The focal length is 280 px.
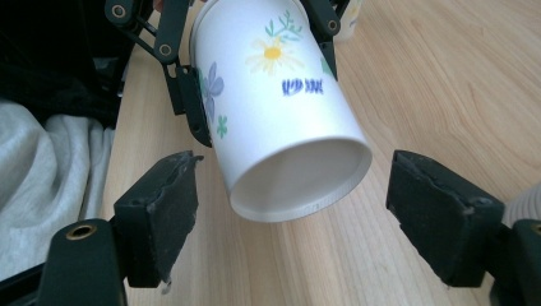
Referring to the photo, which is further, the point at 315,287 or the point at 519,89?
the point at 519,89

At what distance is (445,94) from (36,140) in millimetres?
379

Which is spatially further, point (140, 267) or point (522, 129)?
point (522, 129)

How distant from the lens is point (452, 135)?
23.8 centimetres

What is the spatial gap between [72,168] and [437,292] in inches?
11.96

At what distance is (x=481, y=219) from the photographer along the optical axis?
0.063 m

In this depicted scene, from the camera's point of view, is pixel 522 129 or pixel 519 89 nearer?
pixel 522 129

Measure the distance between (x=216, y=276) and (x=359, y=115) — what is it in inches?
7.26

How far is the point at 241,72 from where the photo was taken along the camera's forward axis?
105mm

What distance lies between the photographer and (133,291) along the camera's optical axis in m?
0.194

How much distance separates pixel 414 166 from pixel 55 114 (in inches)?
14.18

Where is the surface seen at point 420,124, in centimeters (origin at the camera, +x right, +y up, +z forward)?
(13.5, 2.5, 24.8)

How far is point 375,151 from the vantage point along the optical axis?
23.7 centimetres

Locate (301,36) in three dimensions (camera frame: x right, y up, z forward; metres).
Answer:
(0.013, 0.048, 0.113)

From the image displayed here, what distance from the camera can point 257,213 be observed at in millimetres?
119

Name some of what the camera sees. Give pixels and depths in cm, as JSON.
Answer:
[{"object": "white cloth", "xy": [51, 191], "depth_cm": 22.9}]

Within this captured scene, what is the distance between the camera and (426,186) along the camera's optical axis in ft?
0.250

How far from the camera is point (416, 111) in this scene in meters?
0.256
